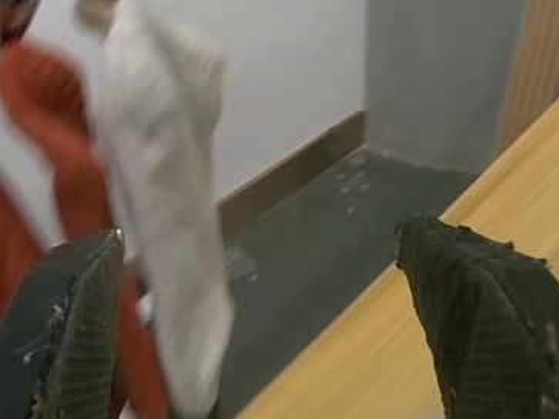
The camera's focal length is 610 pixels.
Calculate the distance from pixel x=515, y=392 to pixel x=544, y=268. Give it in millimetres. 16 mm
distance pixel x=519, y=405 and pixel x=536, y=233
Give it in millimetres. 302 mm
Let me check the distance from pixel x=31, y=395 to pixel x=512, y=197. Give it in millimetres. 352 mm
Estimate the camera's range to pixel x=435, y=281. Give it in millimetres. 94 mm
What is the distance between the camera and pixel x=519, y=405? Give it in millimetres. 71 mm
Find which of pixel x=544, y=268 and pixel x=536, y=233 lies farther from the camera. pixel x=536, y=233
